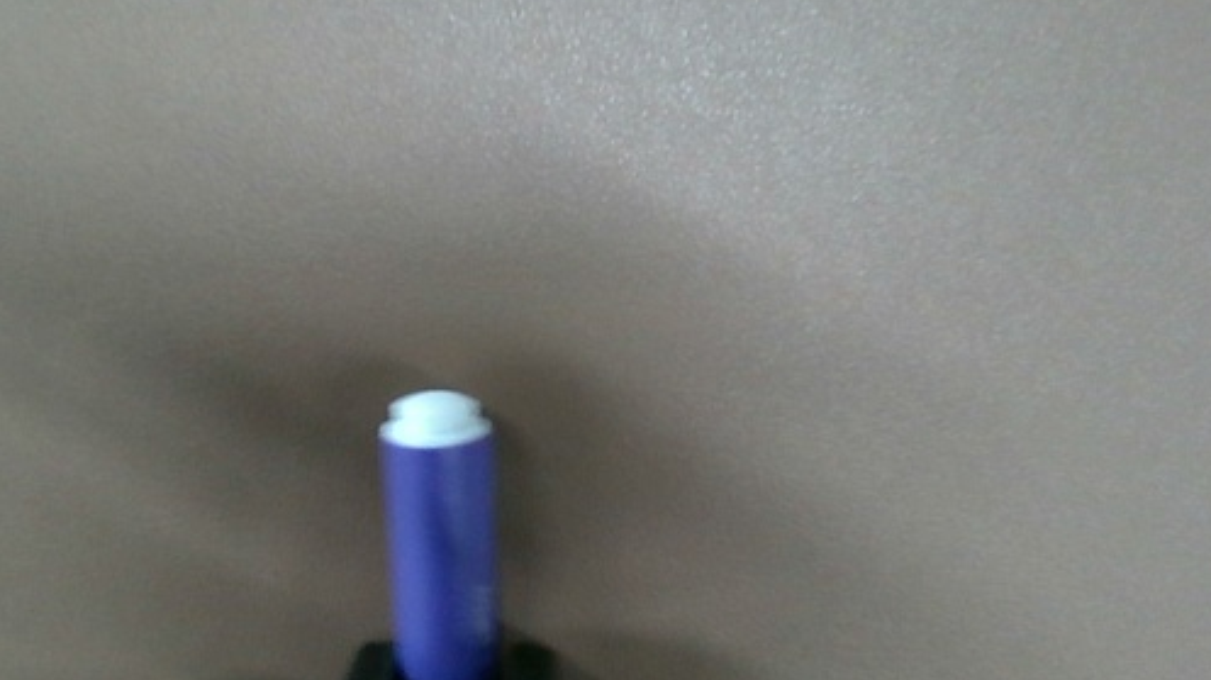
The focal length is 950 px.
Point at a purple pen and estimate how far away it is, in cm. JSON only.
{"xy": [439, 459], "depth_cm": 13.5}
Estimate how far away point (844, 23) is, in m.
0.135
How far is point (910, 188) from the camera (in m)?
0.139
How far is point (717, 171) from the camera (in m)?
0.139
